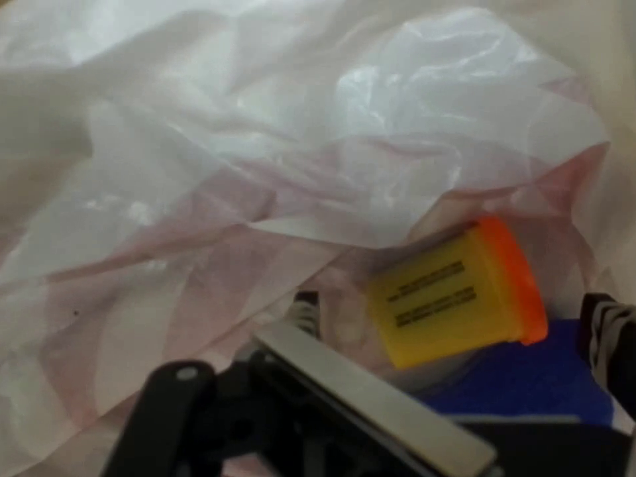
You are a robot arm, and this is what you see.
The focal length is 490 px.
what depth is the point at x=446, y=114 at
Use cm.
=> Approximately 16.0 centimeters.
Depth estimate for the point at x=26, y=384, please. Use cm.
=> Estimated at 18.9 centimeters.
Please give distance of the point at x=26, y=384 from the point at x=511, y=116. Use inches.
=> About 7.8 inches, straight-line.
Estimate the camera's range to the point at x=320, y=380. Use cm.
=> Approximately 9.6 centimeters.
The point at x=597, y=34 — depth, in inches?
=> Depth: 6.5 inches.
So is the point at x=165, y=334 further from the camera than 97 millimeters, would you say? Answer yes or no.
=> yes
